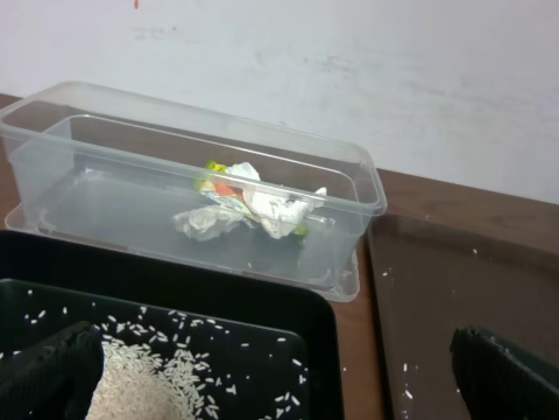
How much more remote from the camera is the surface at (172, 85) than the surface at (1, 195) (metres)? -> 0.193
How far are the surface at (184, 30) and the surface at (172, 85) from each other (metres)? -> 0.081
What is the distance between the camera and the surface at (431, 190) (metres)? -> 0.602
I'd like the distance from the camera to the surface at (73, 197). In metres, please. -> 0.317
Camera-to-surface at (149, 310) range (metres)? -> 0.291
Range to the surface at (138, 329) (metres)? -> 0.274
